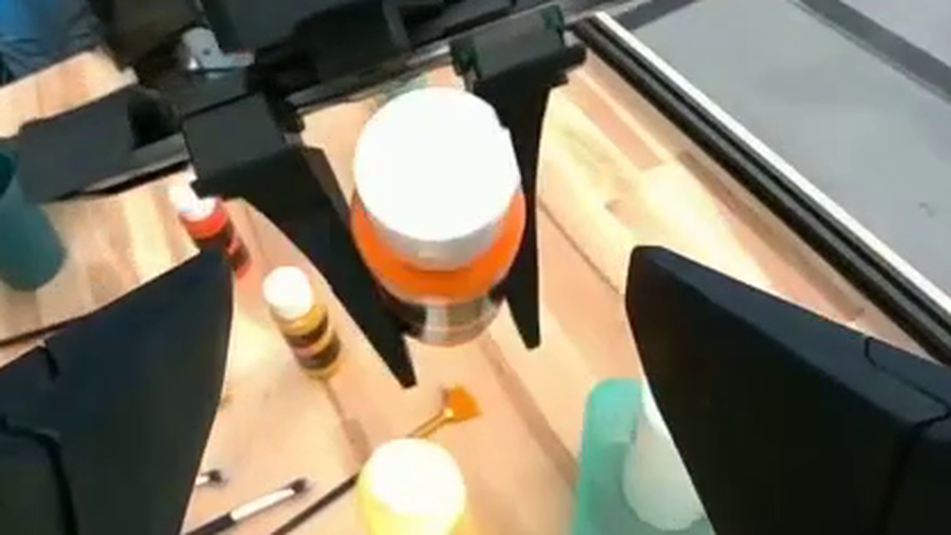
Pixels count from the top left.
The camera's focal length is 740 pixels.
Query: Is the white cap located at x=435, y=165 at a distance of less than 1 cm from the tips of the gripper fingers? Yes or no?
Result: No.
